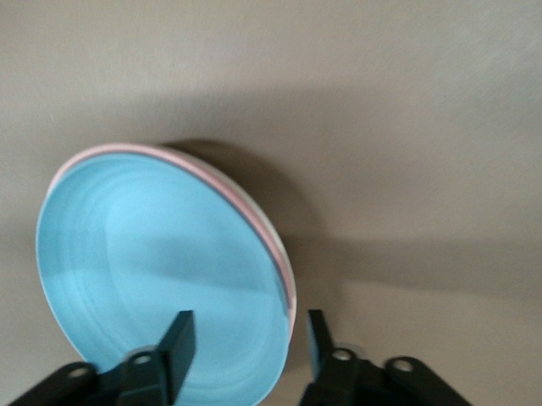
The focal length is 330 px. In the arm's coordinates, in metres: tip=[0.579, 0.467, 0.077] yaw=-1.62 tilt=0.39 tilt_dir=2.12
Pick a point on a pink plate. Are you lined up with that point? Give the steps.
Pink plate: pixel (212, 175)
Going straight down, the gripper lands at: (277, 277)
Error right in the image ≈ -0.035 m
Error up in the image ≈ 0.065 m
Image right, in the arm's axes = (cos(yaw), sin(yaw)) = (cos(-1.62), sin(-1.62)) = (-0.049, -0.999)
Image up, in the arm's axes = (-sin(yaw), cos(yaw)) = (0.999, -0.049)
Move = error right × image right + error up × image up = -0.035 × (-0.049, -0.999) + 0.065 × (0.999, -0.049) = (0.067, 0.032) m
Goal = tip + move = (0.579, 0.467) + (0.067, 0.032) = (0.646, 0.499) m
Distance to move = √(0.067² + 0.032²) = 0.074 m
Lined up (within 0.02 m)? 0.074 ≥ 0.02, so no
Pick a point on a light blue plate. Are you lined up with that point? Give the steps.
Light blue plate: pixel (152, 271)
Going straight down, the gripper lands at: (277, 277)
Error right in the image ≈ -0.097 m
Error up in the image ≈ -0.014 m
Image right, in the arm's axes = (cos(yaw), sin(yaw)) = (cos(-1.62), sin(-1.62)) = (-0.049, -0.999)
Image up, in the arm's axes = (-sin(yaw), cos(yaw)) = (0.999, -0.049)
Move = error right × image right + error up × image up = -0.097 × (-0.049, -0.999) + (-0.014) × (0.999, -0.049) = (-0.009, 0.098) m
Goal = tip + move = (0.579, 0.467) + (-0.009, 0.098) = (0.570, 0.565) m
Distance to move = √((-0.009)² + 0.098²) = 0.098 m
Lined up (within 0.02 m)? 0.098 ≥ 0.02, so no
